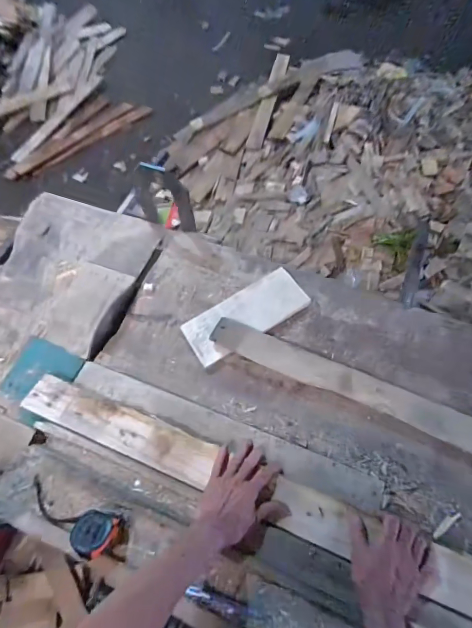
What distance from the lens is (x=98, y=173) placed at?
215.9 cm

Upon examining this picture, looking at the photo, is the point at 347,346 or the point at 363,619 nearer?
the point at 363,619

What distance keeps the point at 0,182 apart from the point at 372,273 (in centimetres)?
217.2

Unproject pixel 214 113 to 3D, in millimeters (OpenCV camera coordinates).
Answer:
(-130, -1213, 2132)

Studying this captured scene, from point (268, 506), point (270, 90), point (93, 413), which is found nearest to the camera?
point (268, 506)

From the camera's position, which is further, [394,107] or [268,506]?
[394,107]

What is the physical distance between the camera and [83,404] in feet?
2.290

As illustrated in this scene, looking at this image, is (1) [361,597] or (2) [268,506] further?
(2) [268,506]

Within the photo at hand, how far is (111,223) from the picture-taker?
38.24 inches

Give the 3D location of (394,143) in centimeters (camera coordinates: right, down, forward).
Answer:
(76.6, -82.3, 168.3)

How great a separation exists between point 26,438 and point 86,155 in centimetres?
201.5

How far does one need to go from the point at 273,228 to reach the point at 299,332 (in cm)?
97.8

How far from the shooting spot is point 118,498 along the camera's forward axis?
605mm

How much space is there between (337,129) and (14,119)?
2.058m

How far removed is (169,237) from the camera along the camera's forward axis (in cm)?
92.3

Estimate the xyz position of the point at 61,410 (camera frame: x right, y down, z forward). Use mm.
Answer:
(-341, 189, 687)

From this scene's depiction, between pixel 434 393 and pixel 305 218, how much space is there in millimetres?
1026

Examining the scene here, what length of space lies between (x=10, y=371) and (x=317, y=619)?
74.1 cm

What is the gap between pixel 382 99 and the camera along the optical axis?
174.2cm

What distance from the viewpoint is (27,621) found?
1054mm

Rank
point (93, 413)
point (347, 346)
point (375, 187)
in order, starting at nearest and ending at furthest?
point (93, 413) → point (347, 346) → point (375, 187)

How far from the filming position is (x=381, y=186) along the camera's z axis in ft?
5.022

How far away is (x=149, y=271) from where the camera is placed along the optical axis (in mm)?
868
